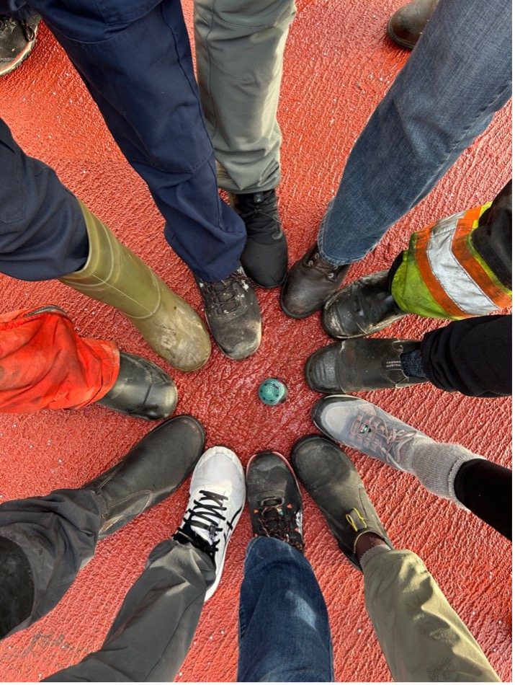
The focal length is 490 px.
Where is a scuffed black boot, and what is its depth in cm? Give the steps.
Pixel: (149, 471)
Opposite edges: (99, 533), (199, 422)
Apparent size = √((199 - 99)² + (533 - 422)²) = 149 px
True size ≈ 26.9 cm
Depth = focal length × true size / apparent size = 490 × 26.9 / 149 = 88.5 cm
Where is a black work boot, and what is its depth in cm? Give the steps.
Pixel: (336, 492)
Opposite edges: (305, 438), (361, 569)
Apparent size = √((361 - 305)² + (569 - 438)²) = 142 px
True size ≈ 25.8 cm
Depth = focal length × true size / apparent size = 490 × 25.8 / 142 = 89.0 cm
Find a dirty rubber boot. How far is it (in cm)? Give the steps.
Pixel: (140, 298)
Opposite edges: (79, 200), (204, 362)
Apparent size = √((204 - 79)² + (362 - 200)²) = 205 px
True size ≈ 32.1 cm
Depth = focal length × true size / apparent size = 490 × 32.1 / 205 = 76.7 cm
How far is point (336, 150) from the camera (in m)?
1.007
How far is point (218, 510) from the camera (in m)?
0.871
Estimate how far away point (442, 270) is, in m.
0.689
